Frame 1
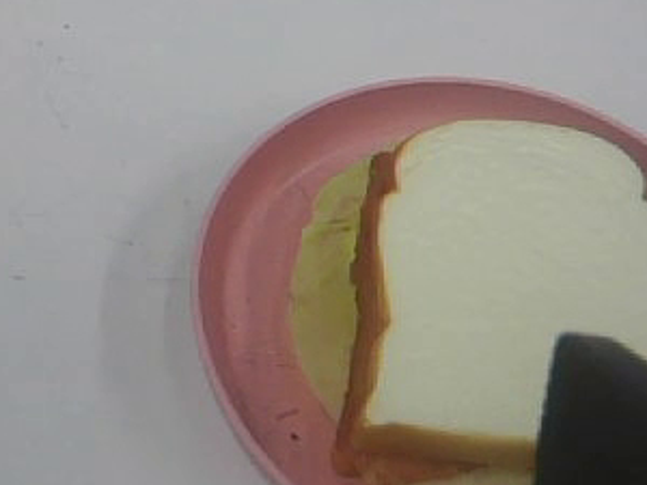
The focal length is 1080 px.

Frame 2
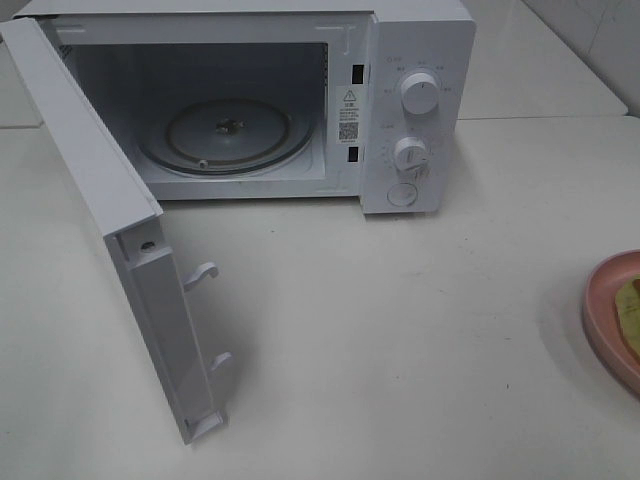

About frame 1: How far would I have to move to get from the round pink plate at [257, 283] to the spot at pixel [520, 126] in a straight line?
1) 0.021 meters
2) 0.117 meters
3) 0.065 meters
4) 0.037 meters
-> 2)
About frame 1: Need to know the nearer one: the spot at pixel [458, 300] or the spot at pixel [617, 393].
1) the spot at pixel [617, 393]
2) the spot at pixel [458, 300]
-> 1)
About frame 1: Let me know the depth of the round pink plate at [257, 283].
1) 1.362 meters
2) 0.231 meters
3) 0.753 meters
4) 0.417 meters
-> 4)
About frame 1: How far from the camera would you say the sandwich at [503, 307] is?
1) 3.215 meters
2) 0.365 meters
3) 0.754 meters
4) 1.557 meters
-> 2)
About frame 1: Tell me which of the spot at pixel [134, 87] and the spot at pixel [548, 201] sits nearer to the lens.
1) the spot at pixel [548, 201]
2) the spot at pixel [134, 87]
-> 1)
